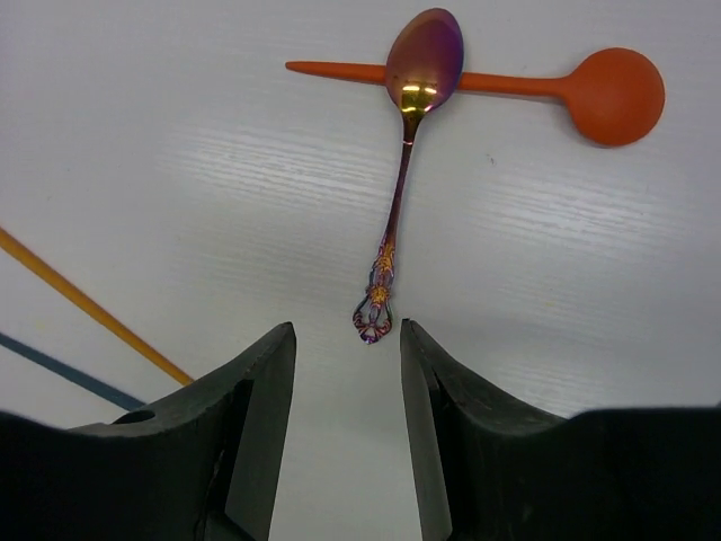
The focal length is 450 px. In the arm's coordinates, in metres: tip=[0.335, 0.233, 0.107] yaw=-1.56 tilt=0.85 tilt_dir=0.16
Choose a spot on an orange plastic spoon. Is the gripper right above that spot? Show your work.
Orange plastic spoon: pixel (612, 95)
Where the gripper would land: (378, 306)
Error right in the image ≈ 0.105 m
Error up in the image ≈ 0.094 m
Image right, in the arm's axes = (cos(yaw), sin(yaw)) = (cos(-1.56), sin(-1.56)) = (0.011, -1.000)
Image up, in the arm's axes = (-sin(yaw), cos(yaw)) = (1.000, 0.011)
Move = error right × image right + error up × image up = 0.105 × (0.011, -1.000) + 0.094 × (1.000, 0.011) = (0.095, -0.104) m
Target = tip + move = (0.335, 0.233) + (0.095, -0.104) = (0.430, 0.129) m
Length of the move = √(0.095² + (-0.104)²) = 0.141 m
Lined up (within 0.02 m)? 0.141 ≥ 0.02, so no
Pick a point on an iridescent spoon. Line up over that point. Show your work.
Iridescent spoon: pixel (424, 64)
Where the gripper would land: (378, 306)
Error right in the image ≈ 0.024 m
Error up in the image ≈ 0.110 m
Image right, in the arm's axes = (cos(yaw), sin(yaw)) = (cos(-1.56), sin(-1.56)) = (0.011, -1.000)
Image up, in the arm's axes = (-sin(yaw), cos(yaw)) = (1.000, 0.011)
Move = error right × image right + error up × image up = 0.024 × (0.011, -1.000) + 0.110 × (1.000, 0.011) = (0.110, -0.023) m
Target = tip + move = (0.335, 0.233) + (0.110, -0.023) = (0.445, 0.210) m
Length of the move = √(0.110² + (-0.023)²) = 0.112 m
Lined up to begin with (within 0.02 m)? 0.112 ≥ 0.02, so no
